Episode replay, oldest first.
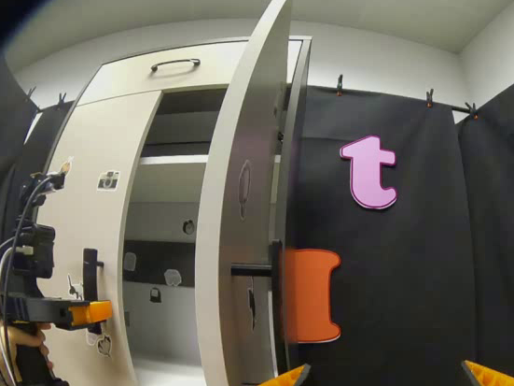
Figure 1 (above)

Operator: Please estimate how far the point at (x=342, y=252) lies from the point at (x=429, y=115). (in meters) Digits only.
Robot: 0.55
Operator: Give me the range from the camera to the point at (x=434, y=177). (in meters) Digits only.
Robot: 0.69
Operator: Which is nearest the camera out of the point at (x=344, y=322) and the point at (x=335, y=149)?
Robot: point at (x=344, y=322)
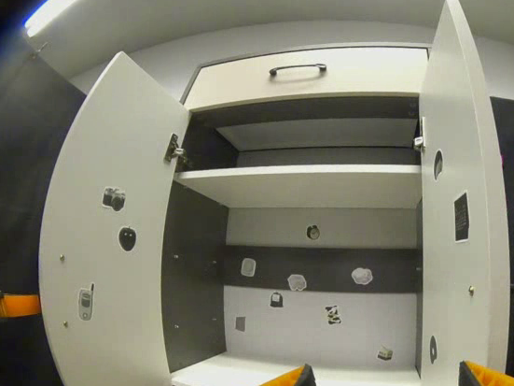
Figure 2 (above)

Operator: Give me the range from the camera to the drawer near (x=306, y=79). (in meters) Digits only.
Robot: 0.39
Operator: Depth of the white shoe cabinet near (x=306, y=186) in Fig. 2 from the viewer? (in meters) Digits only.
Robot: 0.42
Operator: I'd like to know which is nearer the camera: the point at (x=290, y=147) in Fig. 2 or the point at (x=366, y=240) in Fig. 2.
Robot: point at (x=366, y=240) in Fig. 2
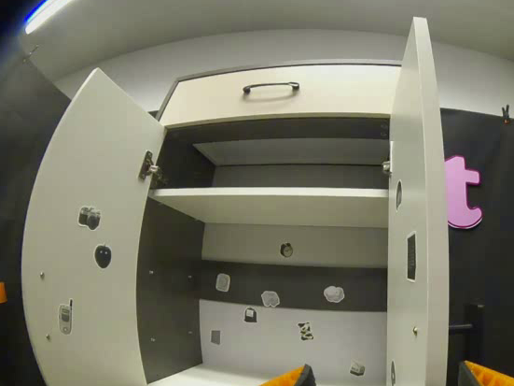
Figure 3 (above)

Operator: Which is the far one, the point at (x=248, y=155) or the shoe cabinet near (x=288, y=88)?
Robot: point at (x=248, y=155)
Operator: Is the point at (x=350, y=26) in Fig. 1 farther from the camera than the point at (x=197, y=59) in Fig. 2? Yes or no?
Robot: no
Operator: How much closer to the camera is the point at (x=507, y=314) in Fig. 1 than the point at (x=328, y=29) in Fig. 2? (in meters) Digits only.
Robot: 1.19
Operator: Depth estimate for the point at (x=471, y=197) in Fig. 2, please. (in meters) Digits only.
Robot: 0.12
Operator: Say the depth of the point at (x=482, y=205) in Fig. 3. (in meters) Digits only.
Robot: 0.58
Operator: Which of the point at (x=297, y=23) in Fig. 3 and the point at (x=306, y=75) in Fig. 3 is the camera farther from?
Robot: point at (x=297, y=23) in Fig. 3
